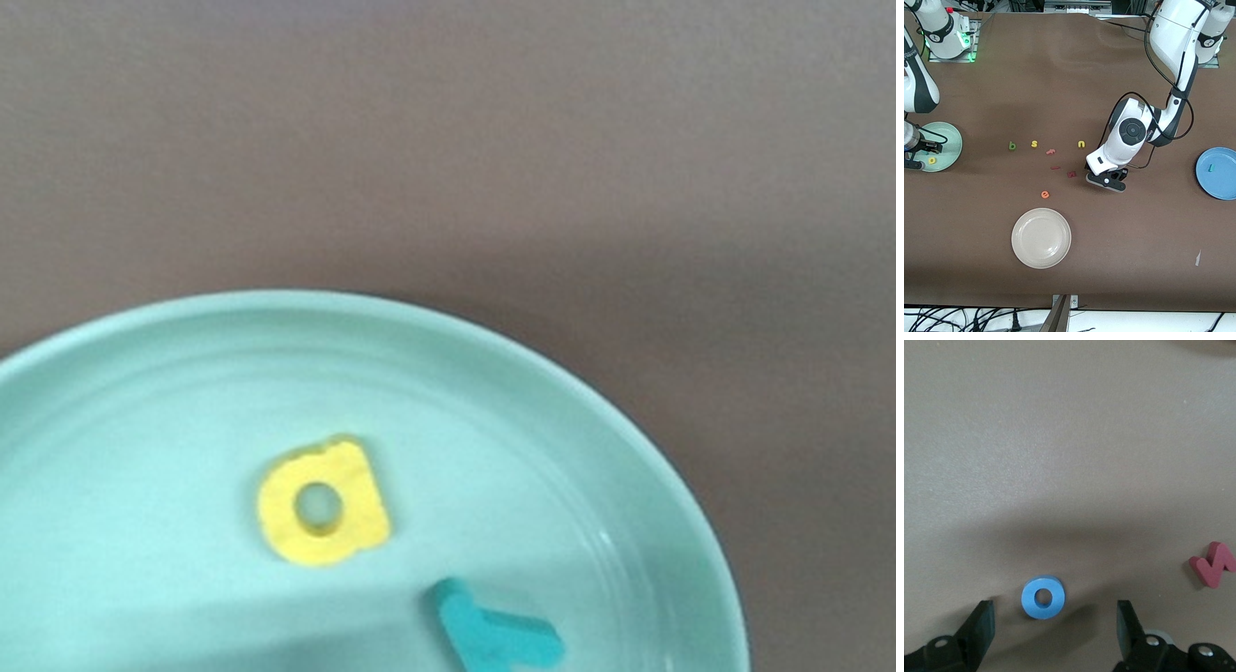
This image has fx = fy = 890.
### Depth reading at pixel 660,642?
0.195 m.

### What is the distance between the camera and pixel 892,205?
0.201 m.

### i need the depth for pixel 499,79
0.181 m.

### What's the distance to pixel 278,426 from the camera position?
0.181 m.

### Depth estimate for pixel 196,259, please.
0.178 m.

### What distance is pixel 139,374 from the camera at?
0.170 m.

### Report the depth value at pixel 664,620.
0.193 m.

